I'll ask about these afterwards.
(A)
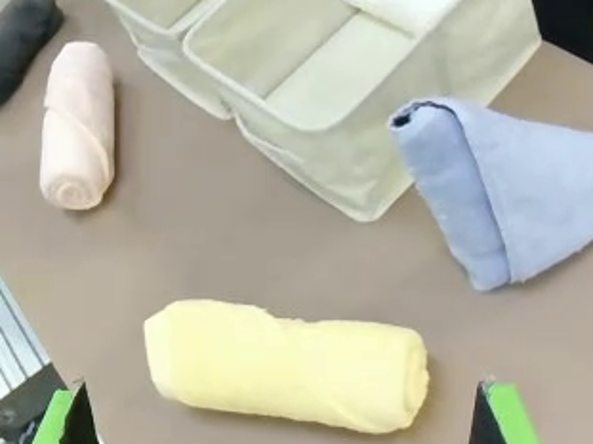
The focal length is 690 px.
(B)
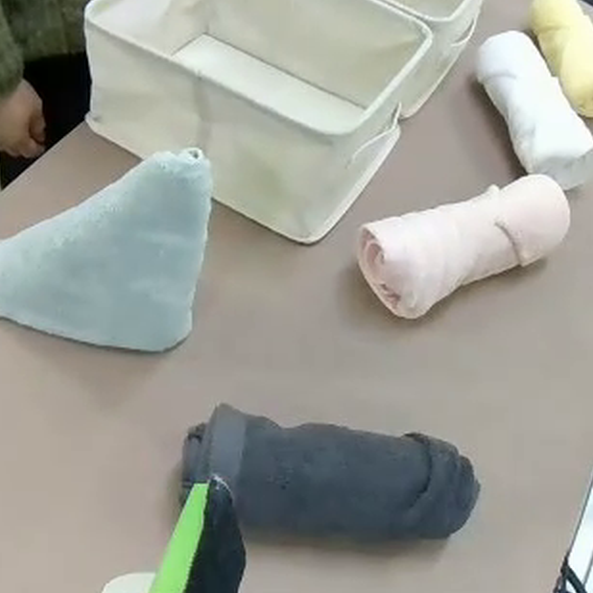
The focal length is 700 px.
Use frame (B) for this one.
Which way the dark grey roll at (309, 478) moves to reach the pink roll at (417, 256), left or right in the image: right.
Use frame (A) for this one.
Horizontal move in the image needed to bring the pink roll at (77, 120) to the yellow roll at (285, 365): right.
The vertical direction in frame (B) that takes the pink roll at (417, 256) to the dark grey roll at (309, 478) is down.
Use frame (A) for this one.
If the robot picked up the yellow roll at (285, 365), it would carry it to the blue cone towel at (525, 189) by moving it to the right in the frame.
